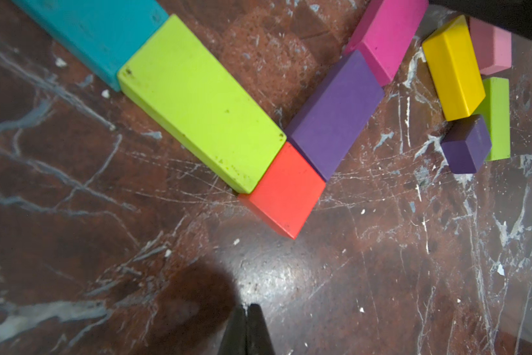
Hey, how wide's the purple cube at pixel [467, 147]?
About 36 mm.
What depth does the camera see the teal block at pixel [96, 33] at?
About 66 mm.
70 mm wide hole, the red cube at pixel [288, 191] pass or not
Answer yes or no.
Yes.
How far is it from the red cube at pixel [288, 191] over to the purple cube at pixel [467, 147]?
About 154 mm.
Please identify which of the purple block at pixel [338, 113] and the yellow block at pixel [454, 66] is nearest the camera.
The purple block.
